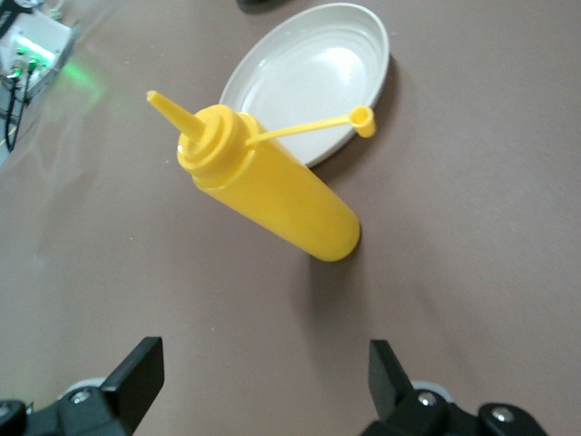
Operator: Can you see the yellow squeeze bottle?
Robot: yes
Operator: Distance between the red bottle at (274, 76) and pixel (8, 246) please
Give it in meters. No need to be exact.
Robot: I can't answer that: there isn't a red bottle in the photo.
Operator: Can you measure pixel (250, 137) to pixel (15, 183) (meters)? No need to be exact.
Robot: approx. 0.84 metres
Operator: i need the depth for pixel (248, 360)
Give it in meters. No need to be exact.
Robot: approx. 0.29 metres
